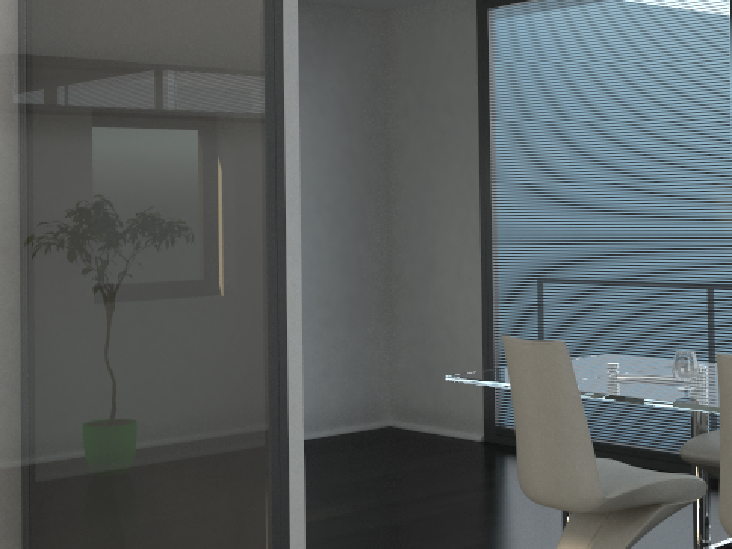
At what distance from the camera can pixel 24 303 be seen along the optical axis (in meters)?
3.35

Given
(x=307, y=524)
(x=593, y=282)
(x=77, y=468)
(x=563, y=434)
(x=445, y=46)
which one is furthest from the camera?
(x=445, y=46)

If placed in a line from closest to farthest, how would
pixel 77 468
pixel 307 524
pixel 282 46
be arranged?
pixel 77 468 → pixel 282 46 → pixel 307 524

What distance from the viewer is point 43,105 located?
3364 millimetres

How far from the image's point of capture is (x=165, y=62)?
3.56m

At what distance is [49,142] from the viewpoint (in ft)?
11.1

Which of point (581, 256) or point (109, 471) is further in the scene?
point (581, 256)

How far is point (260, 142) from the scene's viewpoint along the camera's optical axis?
3744 mm

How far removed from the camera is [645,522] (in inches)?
175

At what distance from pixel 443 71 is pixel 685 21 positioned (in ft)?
6.28

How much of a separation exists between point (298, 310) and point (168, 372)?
43 cm

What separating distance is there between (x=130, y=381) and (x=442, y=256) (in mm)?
4967

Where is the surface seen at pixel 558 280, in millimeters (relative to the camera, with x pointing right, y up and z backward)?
(1092, -37, -7567)

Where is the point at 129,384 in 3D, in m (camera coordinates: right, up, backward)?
(-0.60, -0.28, -3.53)

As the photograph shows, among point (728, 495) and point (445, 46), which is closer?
point (728, 495)

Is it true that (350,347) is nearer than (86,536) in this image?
No

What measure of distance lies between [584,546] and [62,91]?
2.33 m

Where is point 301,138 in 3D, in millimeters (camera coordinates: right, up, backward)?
(-395, 845, -8362)

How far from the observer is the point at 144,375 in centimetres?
355

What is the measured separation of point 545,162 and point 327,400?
6.90ft

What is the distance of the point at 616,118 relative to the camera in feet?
23.6

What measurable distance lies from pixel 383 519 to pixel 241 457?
2.55 m

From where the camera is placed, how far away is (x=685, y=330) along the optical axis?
6.86m
